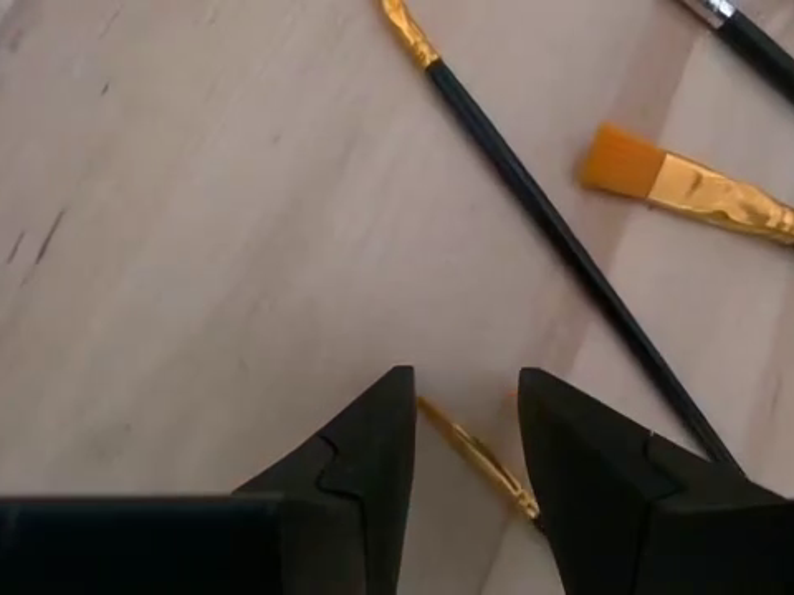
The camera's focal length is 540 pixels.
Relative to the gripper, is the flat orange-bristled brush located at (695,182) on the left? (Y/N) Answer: N
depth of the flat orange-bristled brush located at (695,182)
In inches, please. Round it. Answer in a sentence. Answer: The camera sees the flat orange-bristled brush located at (695,182) at a depth of 5 in.
